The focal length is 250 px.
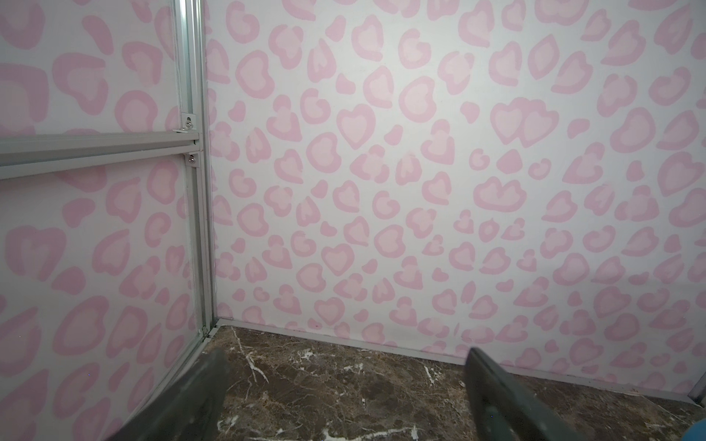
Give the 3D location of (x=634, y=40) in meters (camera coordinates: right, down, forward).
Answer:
(0.478, -0.276, 0.406)

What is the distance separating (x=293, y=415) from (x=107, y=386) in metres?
0.291

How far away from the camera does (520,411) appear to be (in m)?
0.065

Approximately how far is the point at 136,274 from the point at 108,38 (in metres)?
0.314

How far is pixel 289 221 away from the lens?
1.746 ft

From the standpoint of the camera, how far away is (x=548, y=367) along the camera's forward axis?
0.601 meters

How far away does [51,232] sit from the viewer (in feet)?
0.925

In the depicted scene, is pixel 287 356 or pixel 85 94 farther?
pixel 287 356

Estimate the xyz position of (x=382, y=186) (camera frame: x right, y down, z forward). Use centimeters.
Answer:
(7.9, -6.5, 50.0)

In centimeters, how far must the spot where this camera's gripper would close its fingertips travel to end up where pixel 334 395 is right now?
45.3

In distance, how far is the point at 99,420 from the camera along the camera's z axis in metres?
0.373

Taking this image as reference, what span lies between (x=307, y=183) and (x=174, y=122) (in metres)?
0.251

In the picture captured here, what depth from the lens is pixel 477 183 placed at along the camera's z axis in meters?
0.488

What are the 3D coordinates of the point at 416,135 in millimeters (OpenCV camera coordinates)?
(138, -152, 469)

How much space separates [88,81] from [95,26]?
0.061m

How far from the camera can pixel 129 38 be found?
0.335 m

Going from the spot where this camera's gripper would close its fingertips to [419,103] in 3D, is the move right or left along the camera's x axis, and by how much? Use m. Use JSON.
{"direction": "right", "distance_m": 0.141}

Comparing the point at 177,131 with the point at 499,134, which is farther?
the point at 499,134

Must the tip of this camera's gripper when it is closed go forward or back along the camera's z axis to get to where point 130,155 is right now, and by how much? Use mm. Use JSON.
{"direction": "forward", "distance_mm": 234}

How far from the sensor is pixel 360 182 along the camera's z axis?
500mm

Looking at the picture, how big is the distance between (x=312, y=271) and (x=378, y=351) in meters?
0.230

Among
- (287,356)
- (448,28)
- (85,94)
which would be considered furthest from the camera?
(287,356)

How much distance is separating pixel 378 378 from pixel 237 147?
52.3 centimetres

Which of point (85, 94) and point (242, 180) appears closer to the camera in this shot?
point (85, 94)

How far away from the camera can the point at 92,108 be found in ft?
0.994

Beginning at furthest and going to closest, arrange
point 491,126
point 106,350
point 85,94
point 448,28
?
point 491,126 → point 448,28 → point 106,350 → point 85,94

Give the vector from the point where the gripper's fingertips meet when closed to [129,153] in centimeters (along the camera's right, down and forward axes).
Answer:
(-28.2, -13.5, 23.2)
